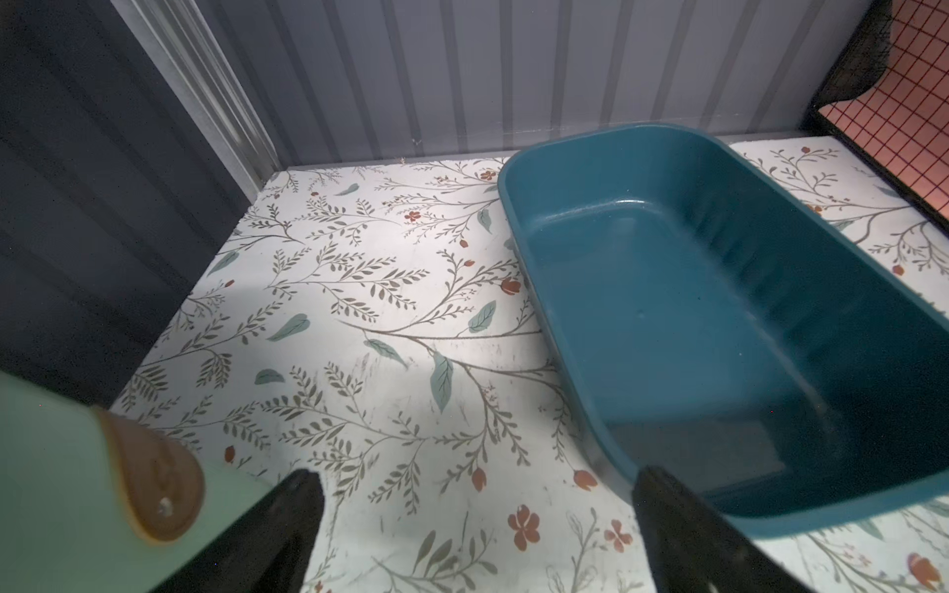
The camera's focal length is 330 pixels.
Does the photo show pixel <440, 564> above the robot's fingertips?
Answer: No.
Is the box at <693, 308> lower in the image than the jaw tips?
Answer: No.
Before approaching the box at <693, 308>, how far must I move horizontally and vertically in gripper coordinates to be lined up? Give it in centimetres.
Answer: 15.3cm right, then 2.4cm down.
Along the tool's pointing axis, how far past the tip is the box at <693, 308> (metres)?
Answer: Approx. 0.140m.
